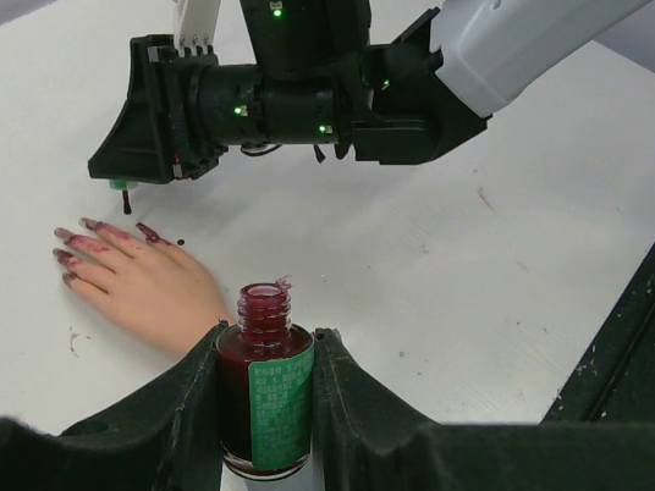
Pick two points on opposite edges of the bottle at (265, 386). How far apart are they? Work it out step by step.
True size ≈ 4.8 cm
Edges: (262, 283), (269, 479)
Size in pixels = √((269 - 262)² + (479 - 283)²) = 196 px
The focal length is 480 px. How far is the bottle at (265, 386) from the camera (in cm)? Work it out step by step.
Depth = focal length · true size / size in pixels = 480 · 4.8 / 196 = 11.8 cm
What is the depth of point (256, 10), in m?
0.264
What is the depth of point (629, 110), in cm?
57.6
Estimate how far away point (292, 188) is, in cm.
47.5
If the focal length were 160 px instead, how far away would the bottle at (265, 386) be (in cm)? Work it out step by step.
Depth = focal length · true size / size in pixels = 160 · 4.8 / 196 = 3.9 cm
